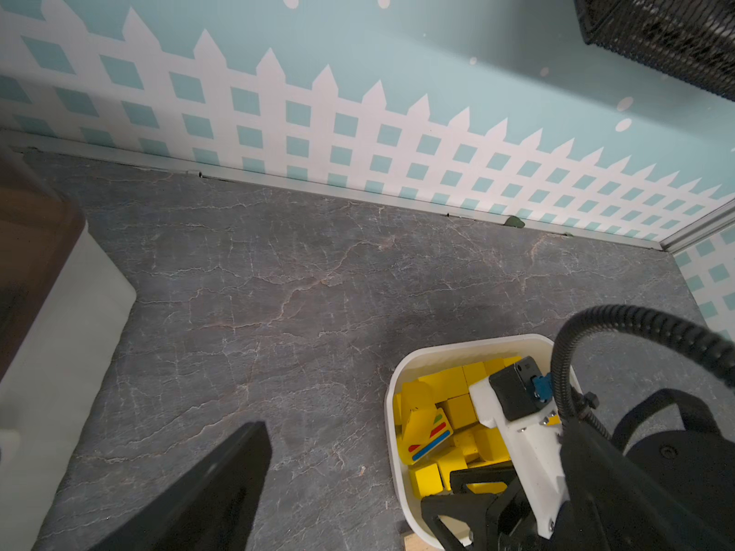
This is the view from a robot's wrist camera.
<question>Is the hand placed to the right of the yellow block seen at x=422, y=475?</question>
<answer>No</answer>
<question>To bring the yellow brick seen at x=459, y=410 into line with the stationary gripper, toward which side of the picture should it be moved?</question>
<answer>Left</answer>
